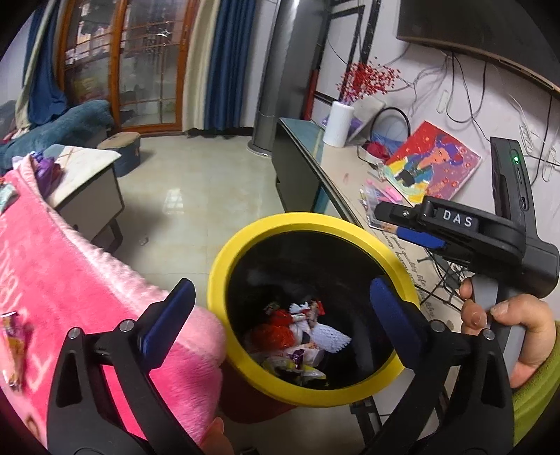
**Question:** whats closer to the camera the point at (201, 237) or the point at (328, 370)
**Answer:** the point at (328, 370)

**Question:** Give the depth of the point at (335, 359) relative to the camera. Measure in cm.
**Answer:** around 32.4 centimetres

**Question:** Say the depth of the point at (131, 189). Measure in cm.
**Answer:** around 111.0 centimetres

